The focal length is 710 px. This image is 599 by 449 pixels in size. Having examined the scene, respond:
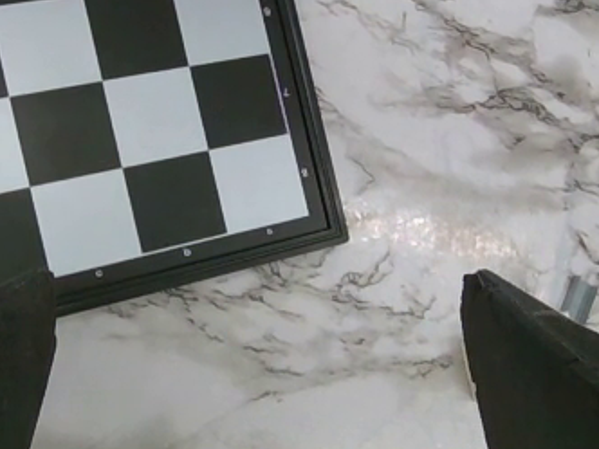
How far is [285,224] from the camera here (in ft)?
0.983

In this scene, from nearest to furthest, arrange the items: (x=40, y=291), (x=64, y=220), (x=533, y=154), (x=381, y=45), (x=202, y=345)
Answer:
(x=40, y=291)
(x=64, y=220)
(x=202, y=345)
(x=381, y=45)
(x=533, y=154)

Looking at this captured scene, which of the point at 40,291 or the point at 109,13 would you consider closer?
the point at 40,291

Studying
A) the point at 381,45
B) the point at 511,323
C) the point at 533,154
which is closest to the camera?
the point at 511,323

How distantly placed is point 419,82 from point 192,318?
0.156 meters

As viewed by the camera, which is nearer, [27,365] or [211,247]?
[27,365]

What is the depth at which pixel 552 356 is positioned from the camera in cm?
9.9

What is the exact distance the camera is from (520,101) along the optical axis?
0.360m

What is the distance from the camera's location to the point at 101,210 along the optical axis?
276mm

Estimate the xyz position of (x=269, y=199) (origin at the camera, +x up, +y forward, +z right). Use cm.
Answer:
(1.1, 29.8, -1.3)

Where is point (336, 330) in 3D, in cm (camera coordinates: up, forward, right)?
(-4.8, 32.7, 1.7)

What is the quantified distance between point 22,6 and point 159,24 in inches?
2.09

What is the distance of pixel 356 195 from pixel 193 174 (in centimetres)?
8.2

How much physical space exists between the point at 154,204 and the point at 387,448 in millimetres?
157

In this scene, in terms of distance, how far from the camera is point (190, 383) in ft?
1.003

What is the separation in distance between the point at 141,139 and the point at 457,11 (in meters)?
0.174

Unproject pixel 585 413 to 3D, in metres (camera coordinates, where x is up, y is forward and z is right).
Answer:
(-0.024, 0.089, 0.036)

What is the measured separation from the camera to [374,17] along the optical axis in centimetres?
33.7

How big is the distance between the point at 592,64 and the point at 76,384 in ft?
0.993

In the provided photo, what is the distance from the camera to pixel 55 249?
0.271 m

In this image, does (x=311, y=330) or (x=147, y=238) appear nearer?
(x=147, y=238)

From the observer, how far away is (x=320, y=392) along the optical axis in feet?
1.061

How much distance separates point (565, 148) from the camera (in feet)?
1.206
